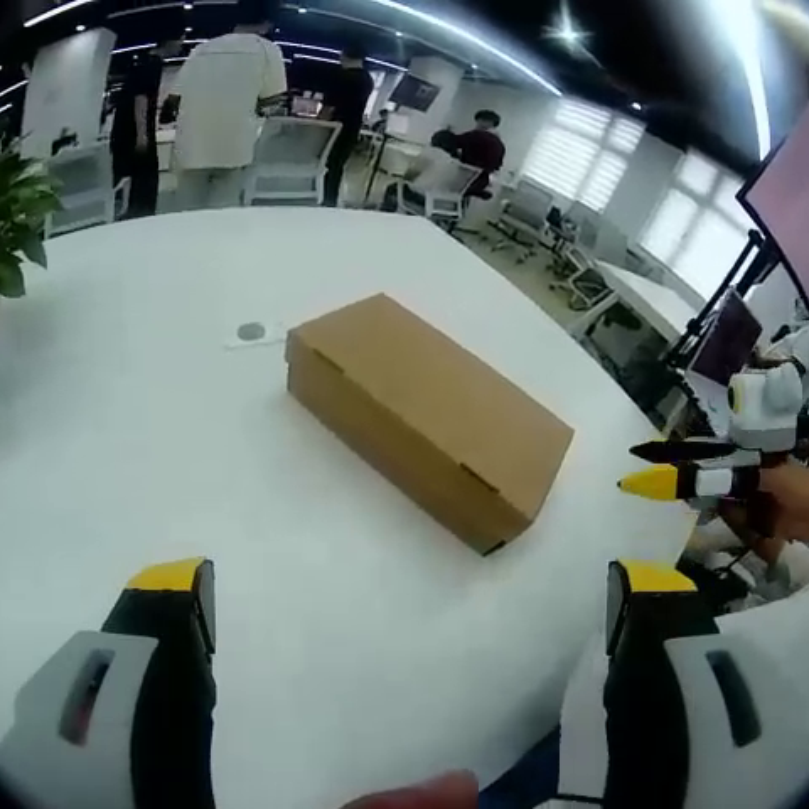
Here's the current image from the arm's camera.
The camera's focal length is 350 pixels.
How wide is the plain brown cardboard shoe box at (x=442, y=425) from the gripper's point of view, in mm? Edge to edge, the plain brown cardboard shoe box at (x=442, y=425) spans 167 millimetres.
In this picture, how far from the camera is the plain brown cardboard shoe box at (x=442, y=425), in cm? Along the camera's viewing axis, the plain brown cardboard shoe box at (x=442, y=425) is 31.4 centimetres out.
